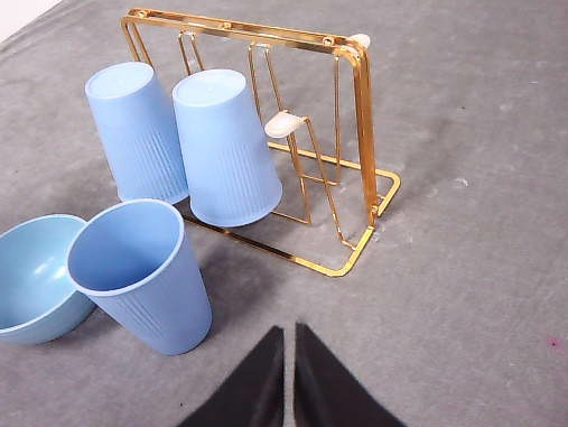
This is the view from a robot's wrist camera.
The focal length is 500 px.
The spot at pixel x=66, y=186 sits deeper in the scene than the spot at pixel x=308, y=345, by 466 millimeters.
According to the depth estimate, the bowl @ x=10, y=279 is 452 millimeters from the camera.
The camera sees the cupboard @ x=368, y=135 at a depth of 380 millimeters.
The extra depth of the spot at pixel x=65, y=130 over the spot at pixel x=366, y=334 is 280 millimeters.
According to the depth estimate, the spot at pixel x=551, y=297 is 364 millimeters from the camera.
